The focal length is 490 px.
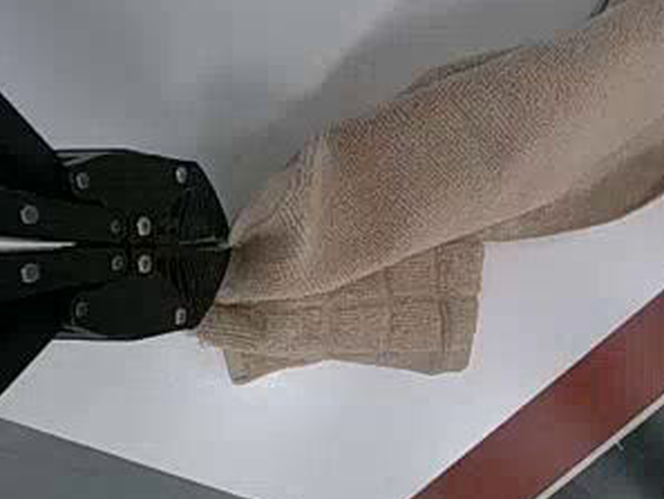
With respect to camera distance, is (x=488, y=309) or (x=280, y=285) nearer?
(x=280, y=285)

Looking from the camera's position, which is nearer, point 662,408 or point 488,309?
point 488,309

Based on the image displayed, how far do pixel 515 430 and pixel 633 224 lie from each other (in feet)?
6.39

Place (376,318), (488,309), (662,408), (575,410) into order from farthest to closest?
(662,408) → (575,410) → (488,309) → (376,318)

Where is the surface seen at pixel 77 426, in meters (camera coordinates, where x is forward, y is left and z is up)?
(0.268, 0.130, -0.091)

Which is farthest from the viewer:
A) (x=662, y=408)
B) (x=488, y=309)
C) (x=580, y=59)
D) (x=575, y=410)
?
(x=662, y=408)

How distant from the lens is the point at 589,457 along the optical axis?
2405 millimetres

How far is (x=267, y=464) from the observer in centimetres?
32.8

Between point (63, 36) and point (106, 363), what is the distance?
0.15m

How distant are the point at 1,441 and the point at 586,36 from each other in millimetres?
1508

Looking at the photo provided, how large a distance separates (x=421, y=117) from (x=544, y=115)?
51 millimetres

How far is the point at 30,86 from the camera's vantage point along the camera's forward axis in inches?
7.35

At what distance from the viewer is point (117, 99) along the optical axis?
0.20 m

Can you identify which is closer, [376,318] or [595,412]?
[376,318]

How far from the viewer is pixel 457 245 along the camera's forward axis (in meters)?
0.25

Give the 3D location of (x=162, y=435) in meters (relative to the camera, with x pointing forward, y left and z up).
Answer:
(0.288, 0.095, -0.105)

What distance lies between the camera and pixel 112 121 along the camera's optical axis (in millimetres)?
200

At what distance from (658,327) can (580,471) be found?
97.4 centimetres

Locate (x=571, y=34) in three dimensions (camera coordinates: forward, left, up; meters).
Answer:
(0.194, -0.102, 0.092)

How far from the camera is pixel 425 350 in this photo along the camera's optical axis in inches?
10.17

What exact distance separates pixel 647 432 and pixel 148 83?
3.12 meters

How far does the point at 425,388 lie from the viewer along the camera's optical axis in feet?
1.11

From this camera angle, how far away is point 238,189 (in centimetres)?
23.0
